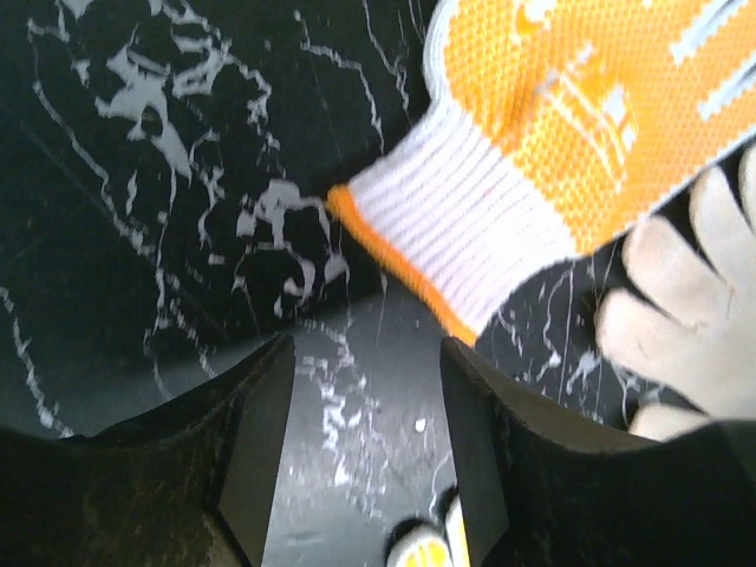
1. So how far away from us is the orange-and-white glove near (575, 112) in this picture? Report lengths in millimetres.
171 mm
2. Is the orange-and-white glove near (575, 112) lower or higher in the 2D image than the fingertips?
higher
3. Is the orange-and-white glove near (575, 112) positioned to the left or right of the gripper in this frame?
right
